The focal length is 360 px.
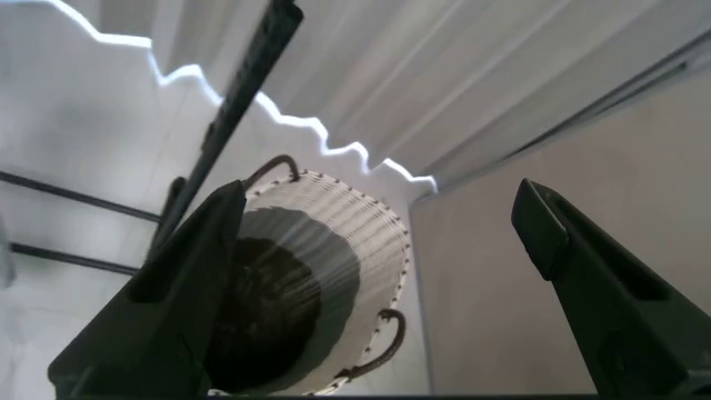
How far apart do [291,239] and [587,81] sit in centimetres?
103.9

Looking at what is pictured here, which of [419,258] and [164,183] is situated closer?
[164,183]

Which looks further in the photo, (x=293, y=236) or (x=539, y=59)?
(x=539, y=59)

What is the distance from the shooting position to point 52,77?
90.3 cm

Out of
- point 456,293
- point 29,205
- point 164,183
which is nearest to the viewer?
point 29,205

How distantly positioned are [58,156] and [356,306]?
76.9cm

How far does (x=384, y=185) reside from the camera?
1.483 metres

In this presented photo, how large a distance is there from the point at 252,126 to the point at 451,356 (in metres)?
0.998

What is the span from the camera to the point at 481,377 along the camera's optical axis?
104.3cm

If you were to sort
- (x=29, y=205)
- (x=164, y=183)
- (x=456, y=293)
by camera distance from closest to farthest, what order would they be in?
(x=29, y=205) → (x=164, y=183) → (x=456, y=293)

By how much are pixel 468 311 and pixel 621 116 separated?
0.718m

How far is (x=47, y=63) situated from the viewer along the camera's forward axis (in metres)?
0.910

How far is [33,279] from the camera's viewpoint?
703 millimetres

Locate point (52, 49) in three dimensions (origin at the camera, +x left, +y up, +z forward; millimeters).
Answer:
(793, 385, 938)

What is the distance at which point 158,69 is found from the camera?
1.100 metres

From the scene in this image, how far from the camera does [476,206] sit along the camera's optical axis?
4.136 feet

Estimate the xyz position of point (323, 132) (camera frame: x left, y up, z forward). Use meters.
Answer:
(0.116, 0.246, 1.393)

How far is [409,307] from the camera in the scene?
1260mm

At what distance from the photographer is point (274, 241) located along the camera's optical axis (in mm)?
885

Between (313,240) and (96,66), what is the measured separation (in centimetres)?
78.1

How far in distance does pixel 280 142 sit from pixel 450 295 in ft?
2.576

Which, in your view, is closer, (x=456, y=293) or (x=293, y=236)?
(x=293, y=236)

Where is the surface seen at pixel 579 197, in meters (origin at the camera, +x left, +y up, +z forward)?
(-0.635, -0.003, 1.008)
